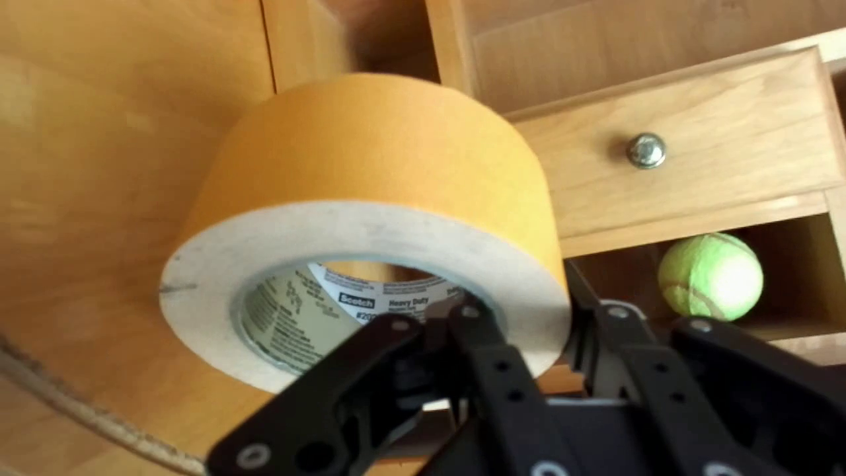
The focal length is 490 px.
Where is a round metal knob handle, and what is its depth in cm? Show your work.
Pixel: (646, 150)
Edge pixels: (646, 132), (646, 169)
Size in the image = 169 - 132 = 37 px
Physical size ~ 2.1 cm
Distance = focal length * physical size / size in the image = 490 * 2.1 / 37 = 27.8 cm
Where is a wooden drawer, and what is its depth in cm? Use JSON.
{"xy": [741, 125], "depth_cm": 27.9}
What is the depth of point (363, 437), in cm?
10.6
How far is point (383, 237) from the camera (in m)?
0.112
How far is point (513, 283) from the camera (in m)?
0.125
